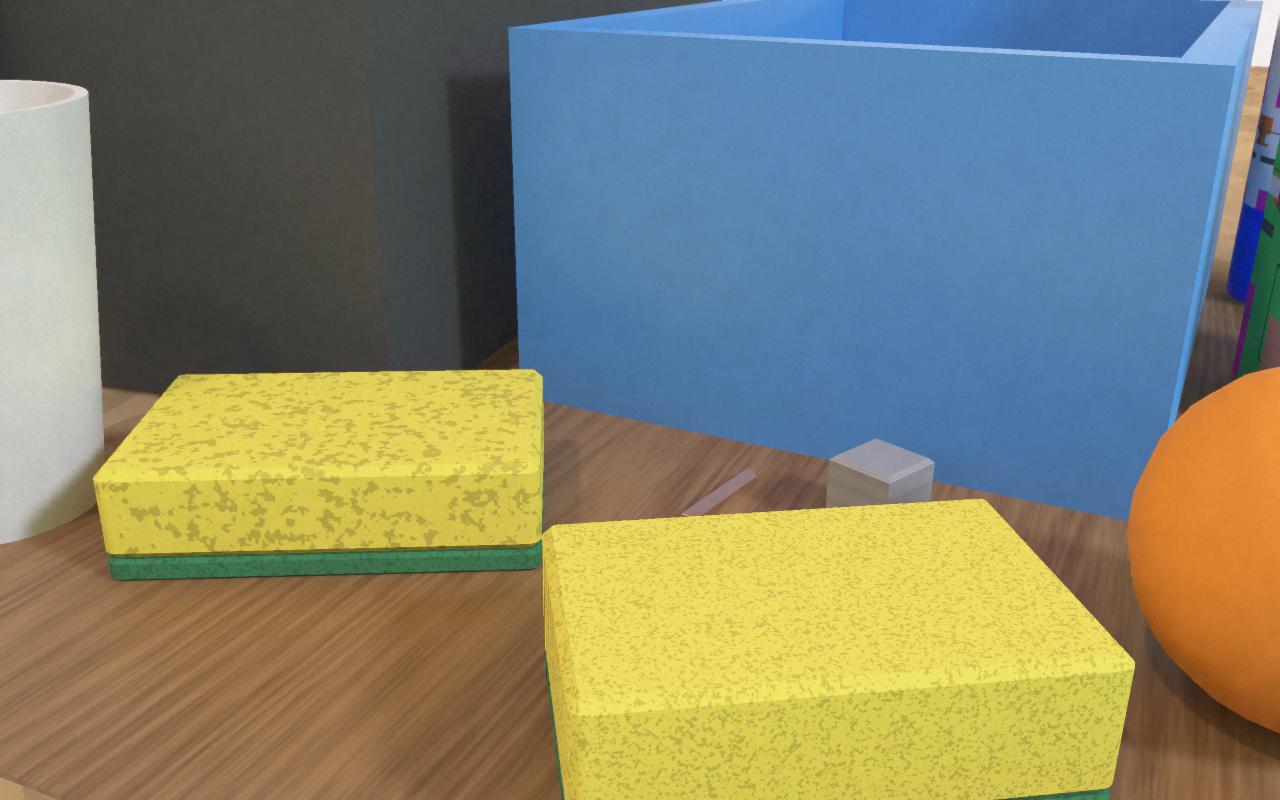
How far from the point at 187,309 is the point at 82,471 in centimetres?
8.4

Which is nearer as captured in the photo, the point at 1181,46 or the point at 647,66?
the point at 647,66

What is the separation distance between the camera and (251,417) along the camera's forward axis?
12.23 inches

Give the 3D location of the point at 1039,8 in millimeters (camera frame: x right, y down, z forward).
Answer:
(186, -183, 555)

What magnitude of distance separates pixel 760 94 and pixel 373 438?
142 mm

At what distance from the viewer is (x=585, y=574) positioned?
8.90 inches

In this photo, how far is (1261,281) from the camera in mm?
406

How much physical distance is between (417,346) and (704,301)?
0.316 feet

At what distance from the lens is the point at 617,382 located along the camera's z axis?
0.385m

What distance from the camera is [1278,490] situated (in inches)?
8.23

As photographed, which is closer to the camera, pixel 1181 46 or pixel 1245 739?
pixel 1245 739

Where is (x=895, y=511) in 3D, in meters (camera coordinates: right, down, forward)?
(0.054, 0.024, 0.251)

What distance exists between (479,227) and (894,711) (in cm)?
26.8

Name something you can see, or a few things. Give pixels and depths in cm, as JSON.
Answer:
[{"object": "sponge", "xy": [825, 660], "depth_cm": 20.0}, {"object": "block", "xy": [878, 476], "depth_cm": 30.4}]

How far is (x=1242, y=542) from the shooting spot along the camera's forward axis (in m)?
0.212

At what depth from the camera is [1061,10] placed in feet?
1.808

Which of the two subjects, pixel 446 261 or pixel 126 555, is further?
pixel 446 261

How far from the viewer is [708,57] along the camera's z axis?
0.334 meters
